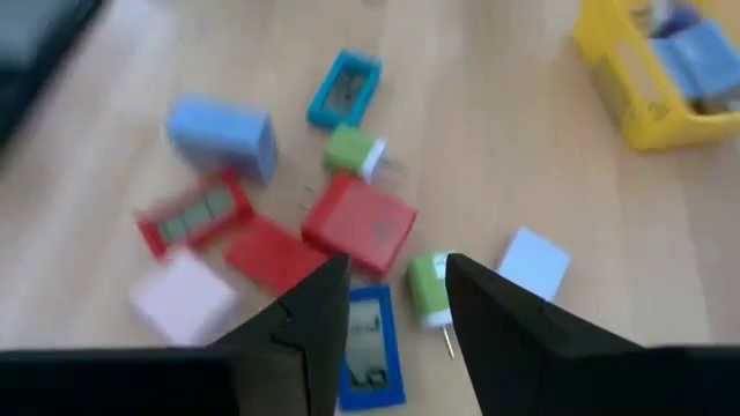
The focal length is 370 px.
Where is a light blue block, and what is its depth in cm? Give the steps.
Location: (535, 261)
Opposite edges: (508, 249), (562, 278)
Size in the image = √((562 − 508)² + (278 − 249)²) = 61 px
Physical size ≈ 3.4 cm
Depth = focal length × physical size / size in the image = 370 × 3.4 / 61 = 20.6 cm
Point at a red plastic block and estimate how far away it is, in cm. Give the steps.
Location: (359, 224)
Opposite edges: (318, 203), (401, 248)
Size in the image = √((401 − 318)² + (248 − 203)²) = 94 px
Physical size ≈ 5.2 cm
Depth = focal length × physical size / size in the image = 370 × 5.2 / 94 = 20.5 cm
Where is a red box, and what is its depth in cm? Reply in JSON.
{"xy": [222, 180], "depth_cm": 23.3}
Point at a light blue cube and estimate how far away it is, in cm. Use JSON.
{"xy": [222, 134], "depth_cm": 21.0}
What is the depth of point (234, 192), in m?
0.229
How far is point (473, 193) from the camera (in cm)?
25.1
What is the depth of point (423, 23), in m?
0.311
